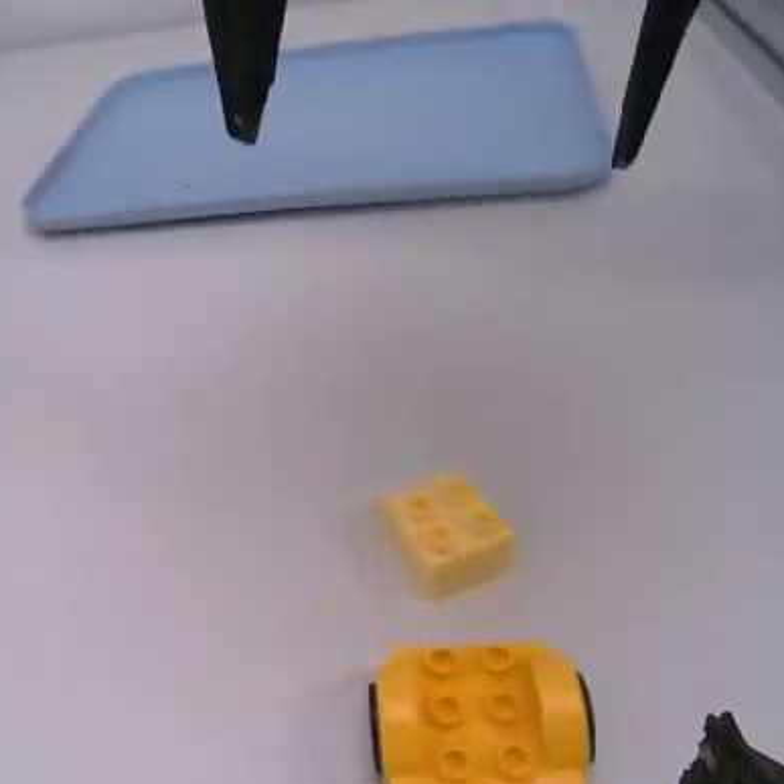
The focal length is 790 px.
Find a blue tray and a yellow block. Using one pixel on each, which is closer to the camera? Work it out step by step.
Blue tray: at (436, 122), depth: about 53.8 cm
Yellow block: at (452, 535), depth: about 26.8 cm
Compare the depths: 26.8 < 53.8
Closer: yellow block
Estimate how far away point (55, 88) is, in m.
0.729
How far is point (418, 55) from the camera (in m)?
0.635
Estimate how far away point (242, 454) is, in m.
0.343
